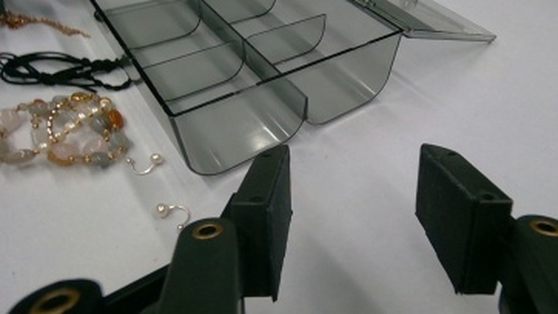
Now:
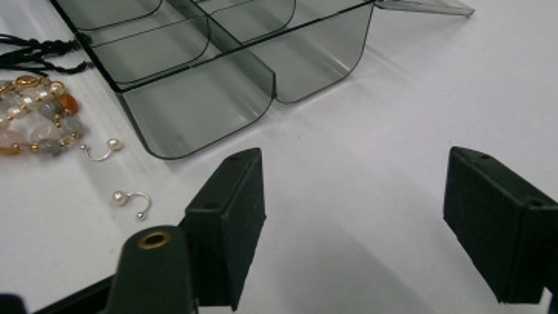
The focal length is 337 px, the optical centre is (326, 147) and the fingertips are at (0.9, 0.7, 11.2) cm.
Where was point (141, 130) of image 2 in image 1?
[186, 150]
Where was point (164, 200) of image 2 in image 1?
[201, 214]
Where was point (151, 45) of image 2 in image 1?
[191, 66]
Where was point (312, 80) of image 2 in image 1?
[340, 103]
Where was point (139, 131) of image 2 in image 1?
[184, 150]
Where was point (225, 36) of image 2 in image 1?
[259, 58]
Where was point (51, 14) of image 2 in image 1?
[100, 33]
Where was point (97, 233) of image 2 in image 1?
[143, 242]
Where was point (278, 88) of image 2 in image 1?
[309, 111]
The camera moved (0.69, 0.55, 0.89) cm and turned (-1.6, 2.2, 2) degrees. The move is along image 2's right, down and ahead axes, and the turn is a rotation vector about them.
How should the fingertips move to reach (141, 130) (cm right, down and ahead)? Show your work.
In image 1: (186, 150)
Lens distortion: small
With the camera's turn undone = (186, 150) rotated by (1.6, -2.2, -2) degrees = (171, 146)
Disparity in x = 171 − 141 = 30 px
Pixels from centre = 171 − 326 = -155 px
Depth = (focal length × move right − pixels from centre × move ahead) / disparity = (337 × 0.69 − (-155) × 0.89) / 30 = (232.53 − (-137.95)) / 30 = 370.48 / 30 = 12.3 cm
Right of the camera = (x − centre x) × depth / focal length = (141 − 326) × 12.3 / 337 = -6.8 cm
Down from the camera = (y − centre y) × depth / focal length = (130 − 147) × 12.3 / 337 = -0.6 cm
Offset = (right, down, depth) − fingertips = (-6.8, -0.6, 12.3) − (0.9, 0.7, 11.2) = (-7.7, -1.3, 1.1) cm
Between the fingers? no
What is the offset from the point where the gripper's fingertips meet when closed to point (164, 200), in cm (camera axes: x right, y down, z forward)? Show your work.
In image 1: (201, 214)
Lens distortion: small
With the camera's turn undone = (201, 214) rotated by (1.6, -2.2, -2) degrees = (189, 210)
Disparity in x = 189 − 164 = 25 px
Pixels from centre = 189 − 326 = -137 px
Depth = (focal length × move right − pixels from centre × move ahead) / disparity = (337 × 0.69 − (-137) × 0.89) / 25 = (232.53 − (-121.93)) / 25 = 354.46 / 25 = 14.2 cm
Right of the camera = (x − centre x) × depth / focal length = (164 − 326) × 14.2 / 337 = -6.8 cm
Down from the camera = (y − centre y) × depth / focal length = (200 − 147) × 14.2 / 337 = 2.2 cm
Offset = (right, down, depth) − fingertips = (-6.8, 2.2, 14.2) − (0.9, 0.7, 11.2) = (-7.7, 1.5, 3.0) cm
Between the fingers? no
